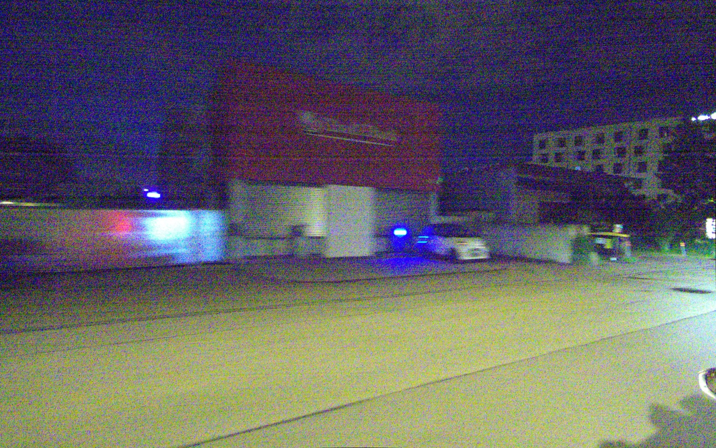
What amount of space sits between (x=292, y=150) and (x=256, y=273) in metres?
5.85

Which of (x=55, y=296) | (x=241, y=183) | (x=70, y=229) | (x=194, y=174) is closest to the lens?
(x=55, y=296)

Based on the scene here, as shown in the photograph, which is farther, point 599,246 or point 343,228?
point 599,246

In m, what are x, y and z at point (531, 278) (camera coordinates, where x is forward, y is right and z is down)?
(10.60, 4.93, 1.44)

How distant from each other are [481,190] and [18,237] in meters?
21.6

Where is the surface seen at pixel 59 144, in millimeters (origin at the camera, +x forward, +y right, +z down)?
(46392, -38129, -9956)

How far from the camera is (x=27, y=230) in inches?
426

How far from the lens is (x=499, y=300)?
24.4 feet

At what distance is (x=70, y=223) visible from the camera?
1135cm

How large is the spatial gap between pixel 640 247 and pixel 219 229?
81.0 ft

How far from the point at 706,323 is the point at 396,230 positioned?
11.6 meters

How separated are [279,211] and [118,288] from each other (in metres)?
7.06

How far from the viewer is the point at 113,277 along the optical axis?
9.88 metres

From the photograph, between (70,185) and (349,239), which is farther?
(70,185)

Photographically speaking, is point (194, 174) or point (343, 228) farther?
point (194, 174)

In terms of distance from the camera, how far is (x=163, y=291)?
770 cm

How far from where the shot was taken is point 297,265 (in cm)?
1235

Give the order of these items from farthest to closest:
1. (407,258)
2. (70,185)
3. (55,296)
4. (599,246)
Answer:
(70,185) → (599,246) → (407,258) → (55,296)

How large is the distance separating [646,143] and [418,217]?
69.2 meters

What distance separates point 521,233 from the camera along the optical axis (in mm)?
17864

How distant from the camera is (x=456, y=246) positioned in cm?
1458

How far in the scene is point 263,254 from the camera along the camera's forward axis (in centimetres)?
1455

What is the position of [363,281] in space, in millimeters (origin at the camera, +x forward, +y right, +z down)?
(9567, 74, 1367)
